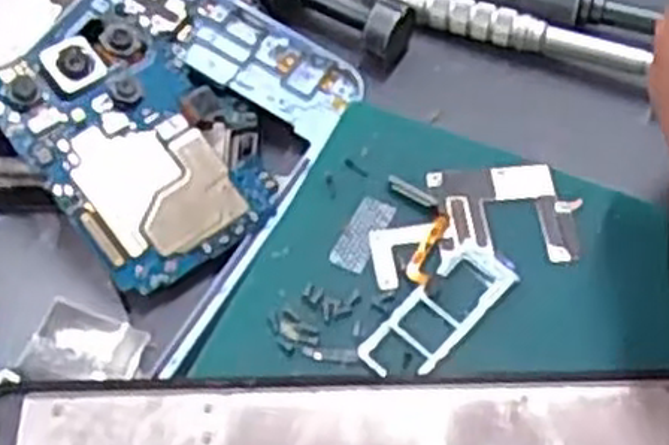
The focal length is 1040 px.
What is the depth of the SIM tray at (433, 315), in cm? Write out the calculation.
Opposite edges: (495, 257), (376, 376)
Actual span ≈ 3.7 cm
Span in pixels = √((495 - 376)² + (376 - 257)²) = 168 px
Distance from the camera = focal length × actual span / span in pixels = 1040 × 3.7 / 168 = 22.9 cm
